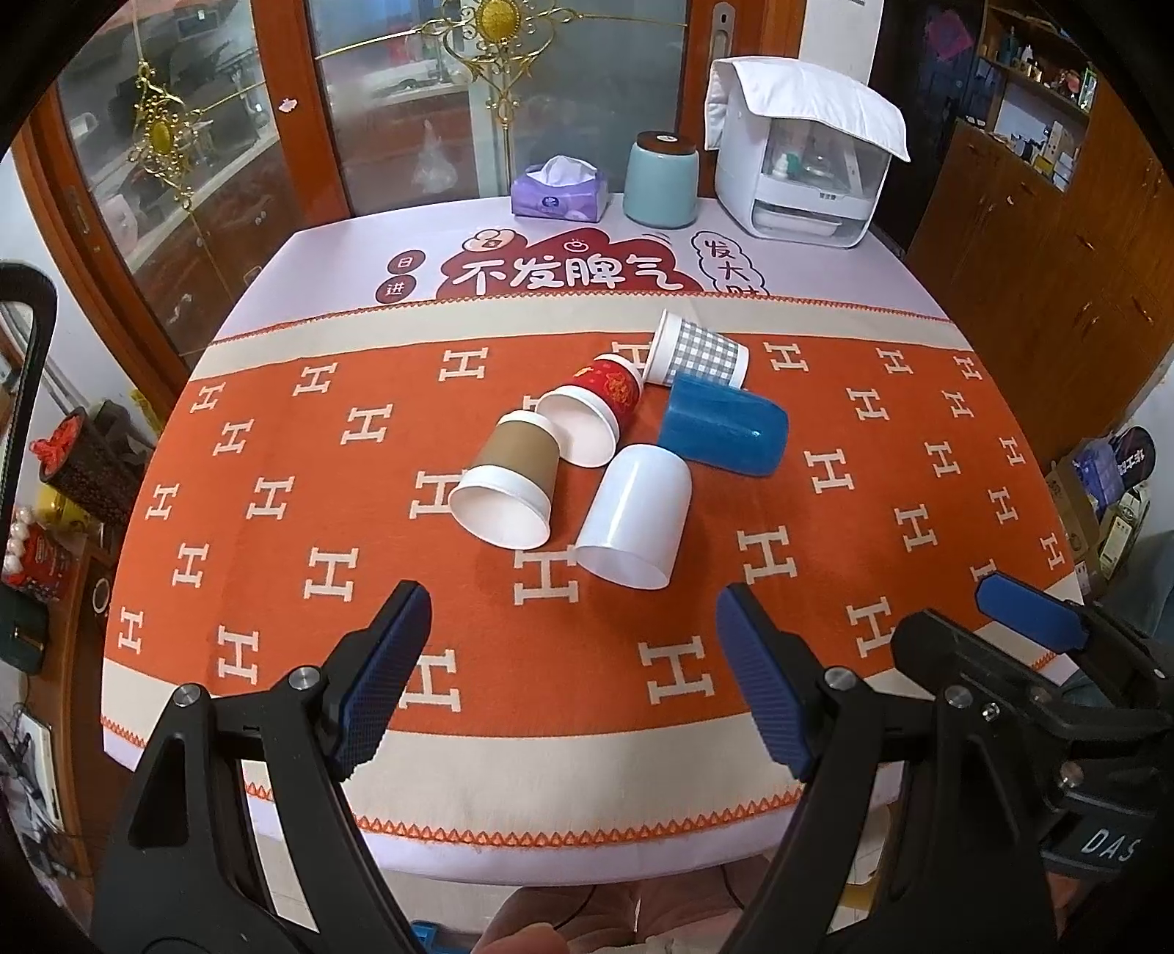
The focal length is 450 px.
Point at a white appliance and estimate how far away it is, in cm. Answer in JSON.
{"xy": [808, 140], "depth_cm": 48.8}
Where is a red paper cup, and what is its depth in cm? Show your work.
Location: (588, 409)
Edges: (572, 376), (618, 440)
Size in the image = √((618 − 572)² + (440 − 376)²) = 79 px
Real size ≈ 6.2 cm
Depth = focal length × real size ÷ size in the image = 450 × 6.2 ÷ 79 = 35.3 cm
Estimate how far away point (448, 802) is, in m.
0.23
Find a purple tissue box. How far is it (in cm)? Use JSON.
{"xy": [577, 203], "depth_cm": 60.4}
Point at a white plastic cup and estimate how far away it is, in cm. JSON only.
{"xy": [629, 538], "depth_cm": 28.7}
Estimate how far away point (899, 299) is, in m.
0.56
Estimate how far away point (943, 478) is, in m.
0.38
